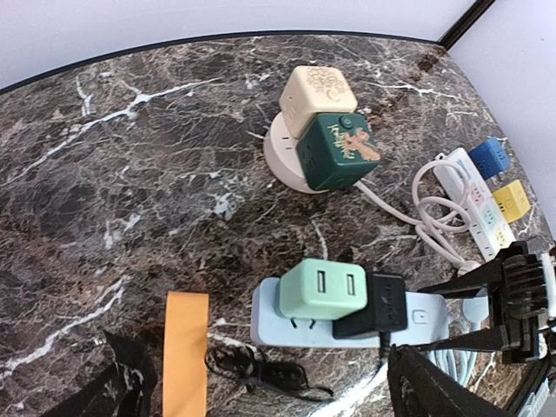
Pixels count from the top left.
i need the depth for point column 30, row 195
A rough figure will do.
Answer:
About 24 centimetres
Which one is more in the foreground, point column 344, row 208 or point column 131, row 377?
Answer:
Point column 131, row 377
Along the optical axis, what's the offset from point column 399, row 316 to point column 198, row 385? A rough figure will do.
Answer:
About 3 centimetres
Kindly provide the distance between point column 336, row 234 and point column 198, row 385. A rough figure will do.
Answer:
About 21 centimetres
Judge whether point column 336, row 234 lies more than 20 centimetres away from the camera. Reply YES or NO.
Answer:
YES
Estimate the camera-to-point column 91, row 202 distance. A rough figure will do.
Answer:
About 25 centimetres
